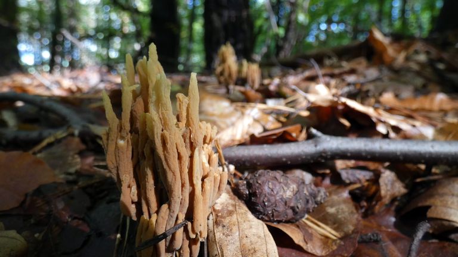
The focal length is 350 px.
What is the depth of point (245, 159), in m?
0.183
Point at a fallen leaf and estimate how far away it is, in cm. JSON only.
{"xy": [279, 135], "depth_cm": 20.5}
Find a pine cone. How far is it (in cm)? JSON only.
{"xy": [278, 196], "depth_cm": 15.8}
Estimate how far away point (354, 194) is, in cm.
18.5
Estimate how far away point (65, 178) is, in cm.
19.5
